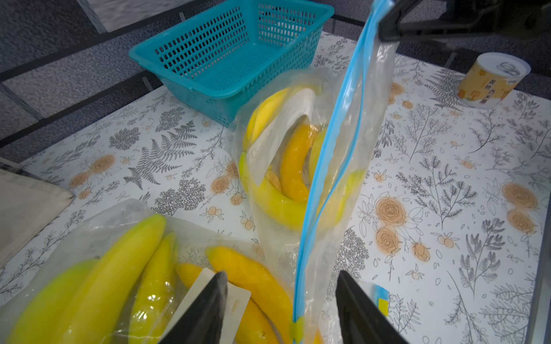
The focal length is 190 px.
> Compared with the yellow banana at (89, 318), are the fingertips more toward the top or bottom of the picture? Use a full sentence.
The fingertips are nearer the top of the picture than the yellow banana at (89, 318).
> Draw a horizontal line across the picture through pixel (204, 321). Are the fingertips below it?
No.
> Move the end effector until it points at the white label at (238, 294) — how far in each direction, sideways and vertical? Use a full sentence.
The in-plane displacement between the gripper axis and the white label at (238, 294) amounts to 3.6 cm left and 8.3 cm down.
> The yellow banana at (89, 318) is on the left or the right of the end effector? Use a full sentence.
To grasp the yellow banana at (89, 318), the jaws have to slide left.
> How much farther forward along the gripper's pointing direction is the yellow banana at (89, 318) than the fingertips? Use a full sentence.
The approach-axis offset between the TCP and the yellow banana at (89, 318) is 2.1 cm.
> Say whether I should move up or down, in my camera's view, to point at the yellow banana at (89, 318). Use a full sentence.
In image space, the end effector points at the yellow banana at (89, 318) after moving down.
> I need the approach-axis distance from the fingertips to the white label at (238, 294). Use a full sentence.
The along-axis distance from the fingertips to the white label at (238, 294) works out to 4.5 cm.
